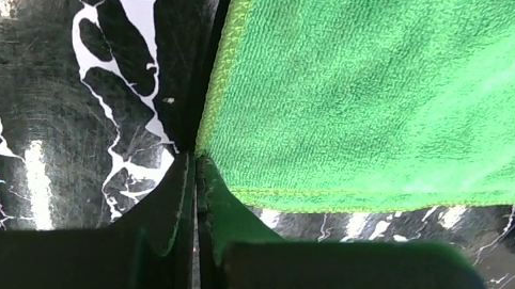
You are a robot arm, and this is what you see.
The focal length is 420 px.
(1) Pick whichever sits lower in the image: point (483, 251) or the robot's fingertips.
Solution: In the image, point (483, 251) appears lower than the robot's fingertips.
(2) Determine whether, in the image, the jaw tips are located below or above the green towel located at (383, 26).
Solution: The jaw tips appear below the green towel located at (383, 26) in the image.
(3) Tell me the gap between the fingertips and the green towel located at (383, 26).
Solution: Estimated at 7.7 cm.
